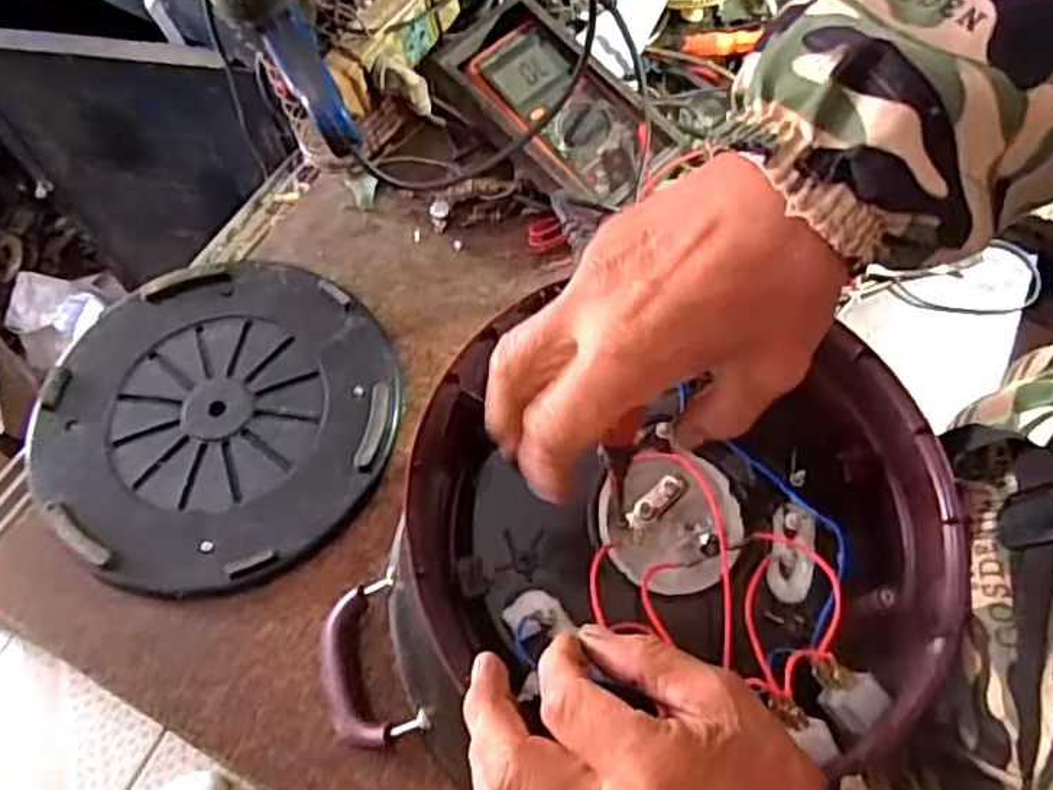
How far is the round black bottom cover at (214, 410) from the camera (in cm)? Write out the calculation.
Edges: (28, 429), (397, 429)
Actual size ≈ 27.1 cm
Size in the image = 397 - 28 = 369 px
Focal length ≈ 820 px
Distance = focal length * actual size / size in the image = 820 * 27.1 / 369 = 60.2 cm
